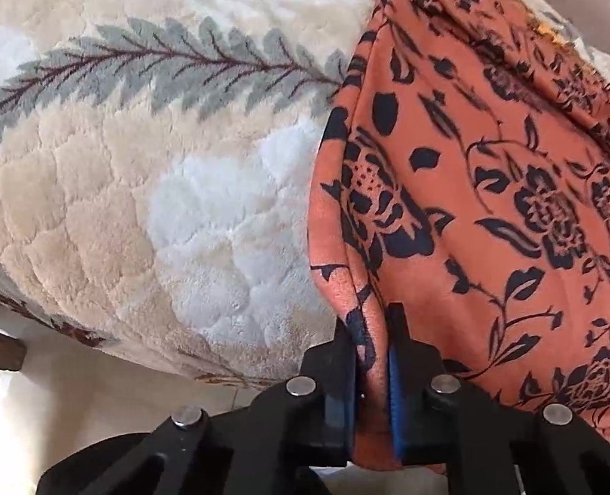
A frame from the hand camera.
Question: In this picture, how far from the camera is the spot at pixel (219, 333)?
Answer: 14.5 centimeters

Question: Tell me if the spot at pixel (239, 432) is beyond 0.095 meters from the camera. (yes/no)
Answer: No

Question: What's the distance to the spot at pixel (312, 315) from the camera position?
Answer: 14.9 centimeters

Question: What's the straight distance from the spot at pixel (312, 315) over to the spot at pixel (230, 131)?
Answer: 8.5 centimeters

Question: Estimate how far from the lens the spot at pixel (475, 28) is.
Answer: 23.4 centimeters

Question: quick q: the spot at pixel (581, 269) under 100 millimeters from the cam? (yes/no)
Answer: No

